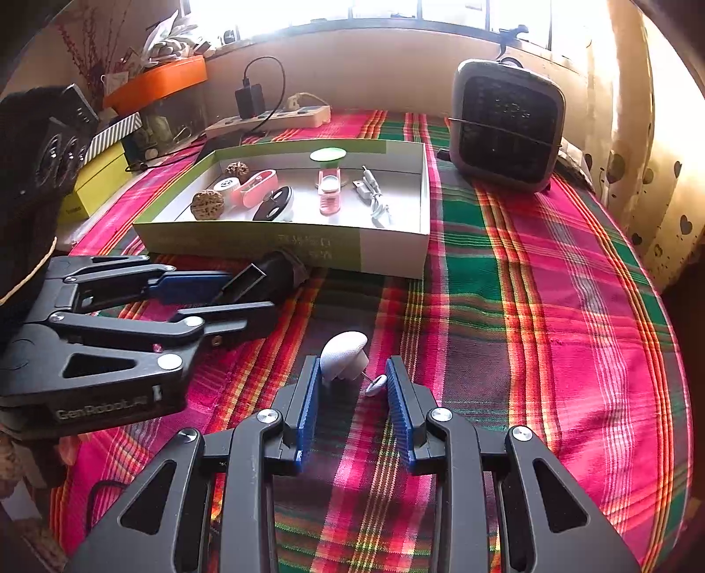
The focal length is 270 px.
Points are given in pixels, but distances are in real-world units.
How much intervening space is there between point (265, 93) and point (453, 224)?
0.574m

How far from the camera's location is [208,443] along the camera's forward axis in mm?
66

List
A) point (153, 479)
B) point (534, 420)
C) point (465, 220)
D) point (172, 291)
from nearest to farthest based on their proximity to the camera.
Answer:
1. point (153, 479)
2. point (534, 420)
3. point (172, 291)
4. point (465, 220)

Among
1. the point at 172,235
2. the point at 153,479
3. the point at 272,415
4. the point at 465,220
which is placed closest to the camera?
the point at 153,479

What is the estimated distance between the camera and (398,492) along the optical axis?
0.090 m

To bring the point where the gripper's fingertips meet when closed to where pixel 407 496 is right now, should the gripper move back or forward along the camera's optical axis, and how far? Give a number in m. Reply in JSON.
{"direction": "back", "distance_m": 0.041}

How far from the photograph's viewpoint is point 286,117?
0.381 m

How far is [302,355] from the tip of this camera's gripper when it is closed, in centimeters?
2.7

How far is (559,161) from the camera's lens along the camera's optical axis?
0.920 feet

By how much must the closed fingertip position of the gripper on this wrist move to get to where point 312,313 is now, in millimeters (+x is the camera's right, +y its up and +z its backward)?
(-23, 27, -22)

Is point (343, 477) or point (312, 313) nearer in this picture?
point (343, 477)

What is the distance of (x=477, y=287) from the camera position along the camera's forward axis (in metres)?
0.155

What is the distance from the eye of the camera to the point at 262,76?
0.448 metres

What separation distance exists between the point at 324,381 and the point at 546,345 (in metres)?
0.128

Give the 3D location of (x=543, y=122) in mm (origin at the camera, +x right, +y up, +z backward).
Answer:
(178, 161, -163)

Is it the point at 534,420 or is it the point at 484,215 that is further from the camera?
the point at 484,215

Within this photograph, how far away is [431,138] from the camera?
338 millimetres

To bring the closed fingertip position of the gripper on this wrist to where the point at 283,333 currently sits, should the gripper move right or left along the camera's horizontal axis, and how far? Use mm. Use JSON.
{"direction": "left", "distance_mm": 38}

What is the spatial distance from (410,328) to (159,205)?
9.73 inches

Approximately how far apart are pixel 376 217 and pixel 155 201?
8.14 inches

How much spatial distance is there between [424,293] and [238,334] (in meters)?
0.104

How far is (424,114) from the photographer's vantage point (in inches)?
17.15

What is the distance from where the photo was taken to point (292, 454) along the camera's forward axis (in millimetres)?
68

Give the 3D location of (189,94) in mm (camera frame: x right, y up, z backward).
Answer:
(-388, 485, -427)

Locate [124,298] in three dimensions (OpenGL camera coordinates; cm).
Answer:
(-12.4, -0.2, -11.0)

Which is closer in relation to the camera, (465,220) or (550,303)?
(550,303)

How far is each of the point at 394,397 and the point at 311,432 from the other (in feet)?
0.111
